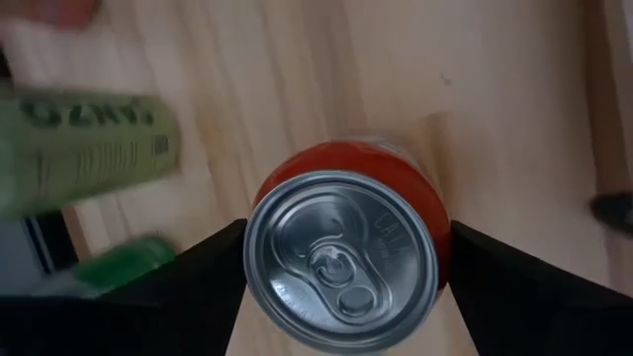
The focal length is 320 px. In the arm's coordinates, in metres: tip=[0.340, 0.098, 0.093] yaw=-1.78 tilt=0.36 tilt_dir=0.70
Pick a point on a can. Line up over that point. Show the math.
Can: at (348, 235)
Where the gripper would land: (348, 236)
Offset right in the picture ≈ 0.004 m
Offset up in the picture ≈ 0.008 m
Picture right, in the arm's axes = (cos(yaw), sin(yaw)) = (cos(-1.78), sin(-1.78)) = (-0.208, -0.978)
Picture up, in the arm's axes = (-sin(yaw), cos(yaw)) = (0.978, -0.208)
Move = offset right · picture right + offset up · picture up = 0.004 · (-0.208, -0.978) + 0.008 · (0.978, -0.208) = (0.007, -0.006) m
Goal = tip + move = (0.340, 0.098) + (0.007, -0.006) = (0.347, 0.092) m
Length of the move = √(0.007² + (-0.006)²) = 0.009 m
Lined up to begin with (within 0.02 m)? 0.009 < 0.02, so yes
